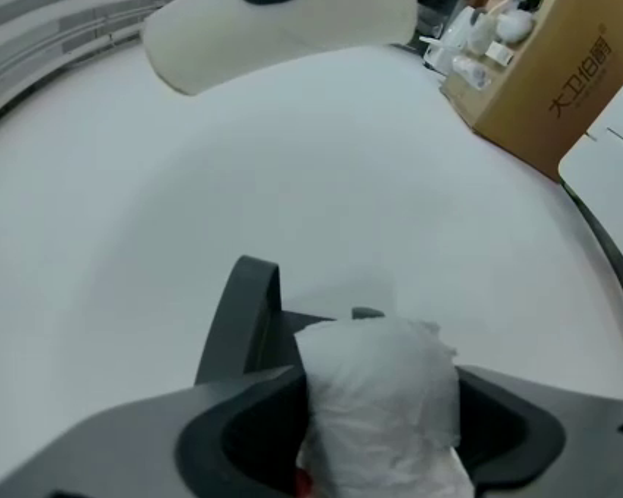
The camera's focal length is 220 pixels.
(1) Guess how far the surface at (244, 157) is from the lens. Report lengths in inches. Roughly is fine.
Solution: 12 in.
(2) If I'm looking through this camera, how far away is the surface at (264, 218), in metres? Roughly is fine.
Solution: 0.25 m.
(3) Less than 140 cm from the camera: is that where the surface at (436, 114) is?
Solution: Yep.
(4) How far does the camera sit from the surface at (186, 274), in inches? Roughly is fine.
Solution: 8 in.
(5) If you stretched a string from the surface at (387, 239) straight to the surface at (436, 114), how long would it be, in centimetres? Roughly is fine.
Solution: 64 cm.
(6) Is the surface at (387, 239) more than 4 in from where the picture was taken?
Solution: Yep.
